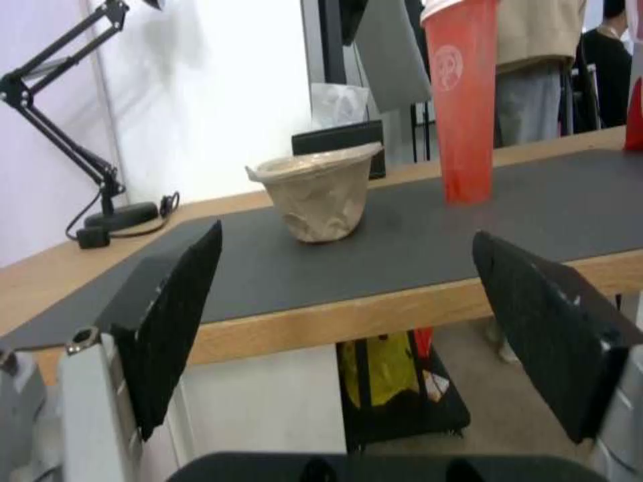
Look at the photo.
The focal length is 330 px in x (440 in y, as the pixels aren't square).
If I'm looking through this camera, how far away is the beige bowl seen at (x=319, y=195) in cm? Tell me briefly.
31.4 cm or so.
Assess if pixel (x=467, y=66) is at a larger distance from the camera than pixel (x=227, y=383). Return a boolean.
false
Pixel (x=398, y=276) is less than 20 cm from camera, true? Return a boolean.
false
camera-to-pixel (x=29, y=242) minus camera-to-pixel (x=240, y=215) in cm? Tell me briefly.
Just about 29.1 cm.
